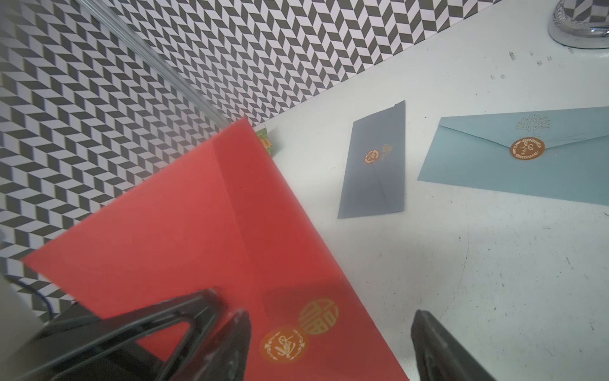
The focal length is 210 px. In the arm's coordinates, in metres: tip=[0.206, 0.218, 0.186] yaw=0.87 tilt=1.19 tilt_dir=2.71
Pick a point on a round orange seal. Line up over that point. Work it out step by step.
Round orange seal: pixel (284, 345)
Where the gripper would land: (416, 348)
Offset right in the image ~ -0.042 m
Offset up in the image ~ -0.006 m
Image right, in the arm's axes = (cos(yaw), sin(yaw)) = (cos(0.87), sin(0.87)) = (0.645, 0.764)
Image up, in the arm's axes = (-sin(yaw), cos(yaw)) = (-0.764, 0.645)
Move = offset right * image right + offset up * image up = -0.042 * (0.645, 0.764) + (-0.006) * (-0.764, 0.645) = (-0.023, -0.036) m
Goal = tip + move = (0.206, 0.218) + (-0.023, -0.036) = (0.183, 0.182) m
Length of the move = sqrt((-0.023)**2 + (-0.036)**2) = 0.043 m
Already lined up (within 0.02 m)? 0.043 >= 0.02, so no
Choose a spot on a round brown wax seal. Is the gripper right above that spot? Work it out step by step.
Round brown wax seal: pixel (527, 148)
Where the gripper would land: (416, 348)
Offset right in the image ~ 0.167 m
Offset up in the image ~ 0.173 m
Image right, in the arm's axes = (cos(yaw), sin(yaw)) = (cos(0.87), sin(0.87)) = (0.645, 0.764)
Image up, in the arm's axes = (-sin(yaw), cos(yaw)) = (-0.764, 0.645)
Move = offset right * image right + offset up * image up = 0.167 * (0.645, 0.764) + 0.173 * (-0.764, 0.645) = (-0.024, 0.239) m
Goal = tip + move = (0.206, 0.218) + (-0.024, 0.239) = (0.182, 0.457) m
Length of the move = sqrt((-0.024)**2 + 0.239**2) = 0.240 m
Lined up (within 0.02 m)? 0.240 >= 0.02, so no
